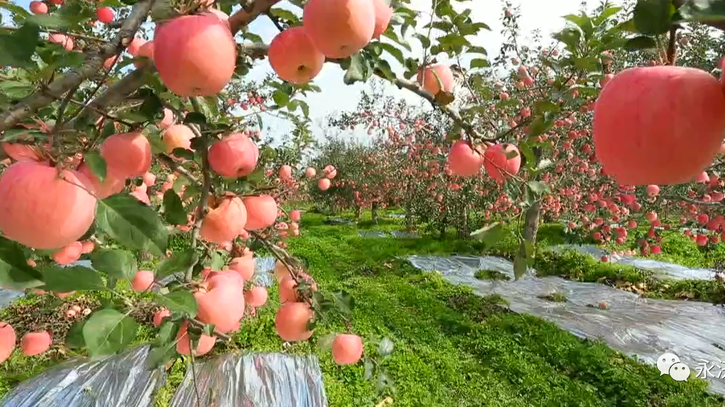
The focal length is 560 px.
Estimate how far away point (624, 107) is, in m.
0.474
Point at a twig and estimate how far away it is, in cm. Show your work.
Location: (199, 213)
Opposite edges: (189, 281), (206, 152)
Apparent size = √((206 − 189)² + (281 − 152)²) = 130 px
True size ≈ 16.2 cm
Distance from the camera = focal length × true size / apparent size = 560 × 16.2 / 130 = 69.8 cm
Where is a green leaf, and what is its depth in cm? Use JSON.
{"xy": [719, 6], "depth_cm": 40.2}
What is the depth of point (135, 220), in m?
0.567
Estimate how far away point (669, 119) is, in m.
0.455
